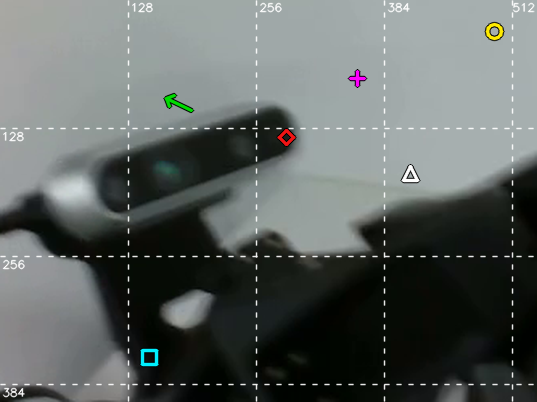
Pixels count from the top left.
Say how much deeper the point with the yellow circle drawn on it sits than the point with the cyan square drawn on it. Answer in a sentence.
The point with the yellow circle drawn on it is farther by 46.6 cm.
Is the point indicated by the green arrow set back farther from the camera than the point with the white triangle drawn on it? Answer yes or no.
Yes.
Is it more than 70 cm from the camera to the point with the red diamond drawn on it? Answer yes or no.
No.
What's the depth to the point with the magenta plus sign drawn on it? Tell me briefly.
Around 90.4 cm.
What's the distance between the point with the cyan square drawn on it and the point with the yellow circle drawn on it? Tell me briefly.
53.5 cm
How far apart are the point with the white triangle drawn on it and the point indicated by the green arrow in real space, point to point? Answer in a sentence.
It comes to 34.4 cm.
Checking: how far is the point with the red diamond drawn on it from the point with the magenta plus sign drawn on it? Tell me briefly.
Best guess: 60.1 cm.
